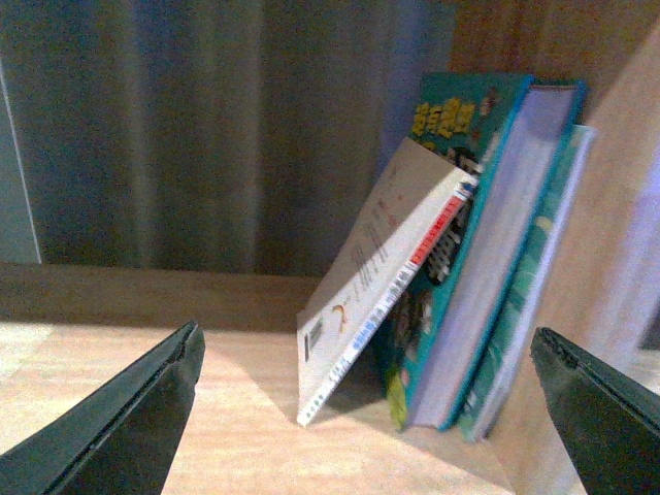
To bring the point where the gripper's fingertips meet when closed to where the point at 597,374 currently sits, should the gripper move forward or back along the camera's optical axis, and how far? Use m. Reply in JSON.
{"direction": "back", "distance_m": 0.021}

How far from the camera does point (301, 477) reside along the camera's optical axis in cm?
26.2

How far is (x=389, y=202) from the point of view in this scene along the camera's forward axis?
317 millimetres

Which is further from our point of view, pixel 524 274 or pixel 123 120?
pixel 123 120

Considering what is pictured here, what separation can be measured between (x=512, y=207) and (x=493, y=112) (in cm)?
5.4

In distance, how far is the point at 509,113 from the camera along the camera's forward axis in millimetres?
212

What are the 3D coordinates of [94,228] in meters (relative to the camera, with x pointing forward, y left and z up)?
(0.563, 0.324, 0.034)

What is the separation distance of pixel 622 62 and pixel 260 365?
321 mm

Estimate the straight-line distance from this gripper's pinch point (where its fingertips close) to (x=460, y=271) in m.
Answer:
0.16

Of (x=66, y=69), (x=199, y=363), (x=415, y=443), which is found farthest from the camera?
(x=66, y=69)

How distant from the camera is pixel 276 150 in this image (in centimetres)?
53.6

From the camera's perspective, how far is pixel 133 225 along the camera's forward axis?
56.8 cm

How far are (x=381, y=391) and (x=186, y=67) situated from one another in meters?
0.43

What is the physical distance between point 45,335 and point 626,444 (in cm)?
44.2

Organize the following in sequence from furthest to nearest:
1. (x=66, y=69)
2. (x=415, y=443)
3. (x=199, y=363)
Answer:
(x=66, y=69), (x=415, y=443), (x=199, y=363)

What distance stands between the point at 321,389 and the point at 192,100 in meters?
0.39

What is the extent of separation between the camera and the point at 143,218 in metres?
0.56

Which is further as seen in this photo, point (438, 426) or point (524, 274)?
point (438, 426)

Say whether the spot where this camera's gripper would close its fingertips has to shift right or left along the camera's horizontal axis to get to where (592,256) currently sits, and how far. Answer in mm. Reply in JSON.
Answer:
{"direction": "right", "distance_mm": 123}

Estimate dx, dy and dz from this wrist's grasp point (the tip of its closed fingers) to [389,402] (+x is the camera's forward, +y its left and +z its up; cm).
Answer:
(22.5, -3.9, -9.7)

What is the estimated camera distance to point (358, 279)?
0.31 metres

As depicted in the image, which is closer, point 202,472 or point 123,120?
point 202,472

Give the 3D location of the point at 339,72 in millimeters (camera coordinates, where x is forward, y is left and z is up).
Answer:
(503, -13, 221)

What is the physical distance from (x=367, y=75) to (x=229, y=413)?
0.41 metres

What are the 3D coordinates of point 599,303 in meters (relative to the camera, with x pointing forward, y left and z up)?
(0.200, -0.133, -0.025)

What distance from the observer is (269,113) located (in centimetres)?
51.7

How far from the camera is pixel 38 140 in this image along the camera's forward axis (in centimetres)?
51.2
